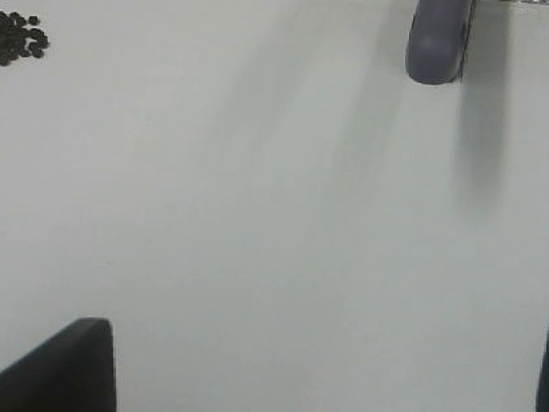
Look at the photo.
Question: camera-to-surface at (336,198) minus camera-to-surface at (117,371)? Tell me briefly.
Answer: 57mm more distance.

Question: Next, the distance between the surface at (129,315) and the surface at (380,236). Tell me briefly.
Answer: Roughly 154mm in a straight line.

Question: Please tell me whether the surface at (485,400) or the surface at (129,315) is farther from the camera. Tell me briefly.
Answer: Looks like the surface at (129,315).

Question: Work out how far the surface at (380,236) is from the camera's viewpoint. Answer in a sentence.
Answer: The surface at (380,236) sits about 407mm away.

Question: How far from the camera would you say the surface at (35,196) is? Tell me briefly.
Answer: Close to 451mm.

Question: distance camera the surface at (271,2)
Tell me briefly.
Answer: About 564mm.

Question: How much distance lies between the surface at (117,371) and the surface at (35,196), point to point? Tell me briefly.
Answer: Straight line: 144mm.

